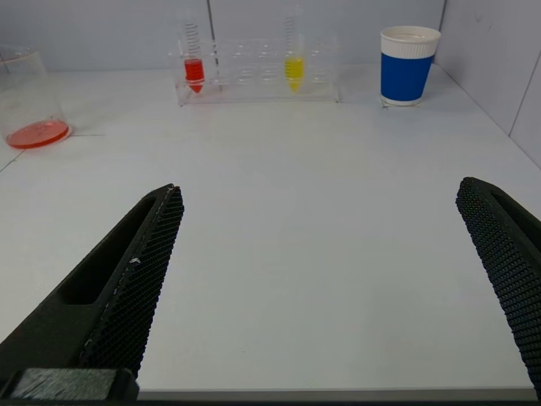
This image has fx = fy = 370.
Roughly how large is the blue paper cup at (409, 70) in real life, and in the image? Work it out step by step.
True span ≈ 11.1 cm
Endpoints: (409, 105), (410, 26)
Span in pixels = √((410 − 409)² + (105 − 26)²) = 79 px
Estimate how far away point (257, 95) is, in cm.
55.1
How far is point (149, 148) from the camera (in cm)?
44.7
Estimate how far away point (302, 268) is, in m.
0.29
